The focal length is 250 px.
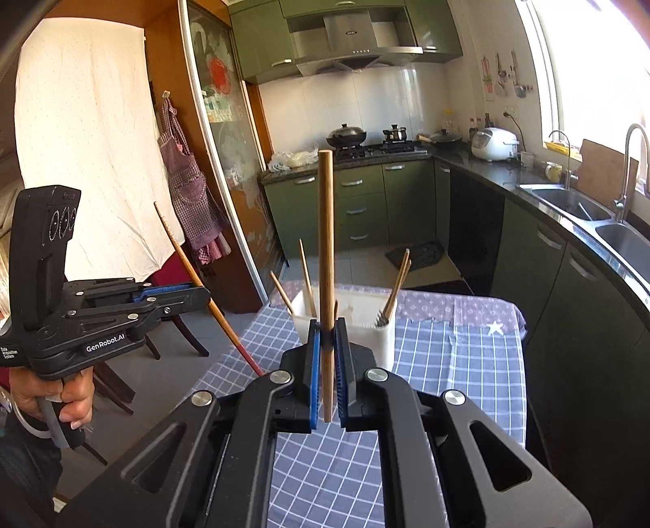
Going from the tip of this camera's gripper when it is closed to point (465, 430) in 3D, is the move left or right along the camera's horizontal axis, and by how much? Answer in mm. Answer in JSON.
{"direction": "right", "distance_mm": 39}

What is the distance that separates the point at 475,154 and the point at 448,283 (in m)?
0.890

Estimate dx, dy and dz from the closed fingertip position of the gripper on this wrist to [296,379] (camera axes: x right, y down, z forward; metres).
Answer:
(-0.011, 0.003, -0.046)

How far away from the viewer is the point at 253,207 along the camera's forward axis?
1624mm

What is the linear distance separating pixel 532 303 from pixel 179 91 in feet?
6.328

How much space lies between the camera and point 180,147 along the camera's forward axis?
3.474 ft

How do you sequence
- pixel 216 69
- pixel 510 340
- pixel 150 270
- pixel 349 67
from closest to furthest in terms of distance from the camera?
pixel 510 340, pixel 150 270, pixel 216 69, pixel 349 67

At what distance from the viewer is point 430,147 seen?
170.2 cm

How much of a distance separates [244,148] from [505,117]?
1853mm

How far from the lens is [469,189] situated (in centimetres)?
114.7

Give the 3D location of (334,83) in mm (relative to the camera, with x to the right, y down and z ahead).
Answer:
(97, -1592, 1737)

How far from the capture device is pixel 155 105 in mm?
954

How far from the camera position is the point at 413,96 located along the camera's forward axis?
68.74 inches

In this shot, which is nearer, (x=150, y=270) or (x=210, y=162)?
(x=150, y=270)

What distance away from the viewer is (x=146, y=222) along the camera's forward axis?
3.120ft

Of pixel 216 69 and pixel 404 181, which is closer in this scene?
pixel 216 69

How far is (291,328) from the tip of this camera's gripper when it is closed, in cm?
42.6

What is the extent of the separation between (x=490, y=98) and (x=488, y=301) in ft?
5.758

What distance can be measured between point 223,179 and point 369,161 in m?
0.996

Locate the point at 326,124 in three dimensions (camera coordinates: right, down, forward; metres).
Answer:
(0.027, -1.259, 1.950)

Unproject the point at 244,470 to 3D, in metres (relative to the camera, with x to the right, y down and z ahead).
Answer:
(-0.019, 0.048, 0.043)

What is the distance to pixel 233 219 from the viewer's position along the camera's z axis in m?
1.289

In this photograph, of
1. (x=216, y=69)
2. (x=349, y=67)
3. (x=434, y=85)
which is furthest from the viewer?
(x=434, y=85)

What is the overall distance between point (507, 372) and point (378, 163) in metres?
1.600

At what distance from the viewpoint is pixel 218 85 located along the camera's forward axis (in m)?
1.142

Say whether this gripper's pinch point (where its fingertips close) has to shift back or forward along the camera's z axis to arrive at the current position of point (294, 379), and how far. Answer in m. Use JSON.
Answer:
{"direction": "back", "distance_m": 0.048}

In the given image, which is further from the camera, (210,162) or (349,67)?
(349,67)
